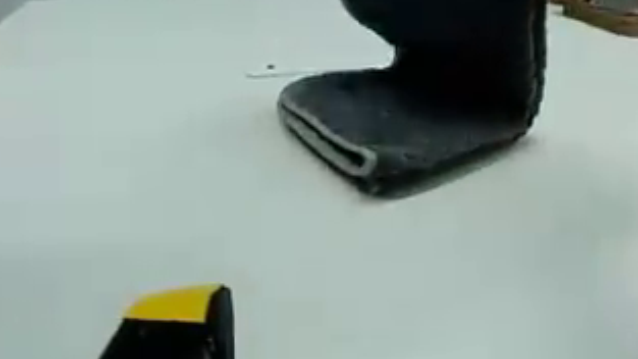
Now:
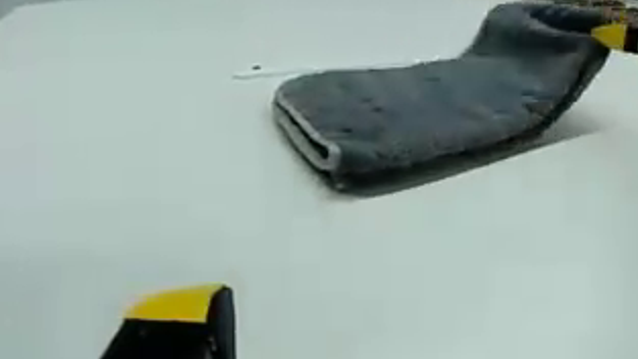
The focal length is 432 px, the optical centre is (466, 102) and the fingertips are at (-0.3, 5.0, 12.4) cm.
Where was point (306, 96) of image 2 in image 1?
[318, 98]
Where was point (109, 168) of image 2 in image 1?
[120, 166]
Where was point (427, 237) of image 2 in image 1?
[438, 239]
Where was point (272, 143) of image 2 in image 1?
[282, 145]
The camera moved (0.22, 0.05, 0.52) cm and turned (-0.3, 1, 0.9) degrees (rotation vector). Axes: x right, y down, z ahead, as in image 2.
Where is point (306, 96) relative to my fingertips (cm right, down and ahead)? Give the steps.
Same point in image 1: (318, 98)
Lens distortion: small
With the camera's turn undone = (318, 98) rotated by (0.3, -1, -0.9) degrees = (309, 98)
Parallax in x = 309 − 306 = 3 px, too small to triangulate
Depth by eye ≈ 34.7 cm
Right of the camera ≈ -13.4 cm
Down from the camera ≈ -0.5 cm
From the fingertips = (right, down, depth) − fingertips = (-13.4, -0.5, 34.7) − (-0.3, 5.0, 12.4) = (-13.1, -5.5, 22.3) cm
Would the fingertips close on that exact spot? no
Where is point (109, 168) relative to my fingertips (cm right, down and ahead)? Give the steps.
Same point in image 1: (120, 166)
Lens distortion: too large to triangulate
Depth by eye ≈ 22.4 cm
Right of the camera ≈ -25.2 cm
Down from the camera ≈ 4.6 cm
From the fingertips = (right, down, depth) − fingertips = (-25.2, 4.6, 22.4) − (-0.3, 5.0, 12.4) = (-24.9, -0.4, 10.0) cm
Would the fingertips close on that exact spot? no
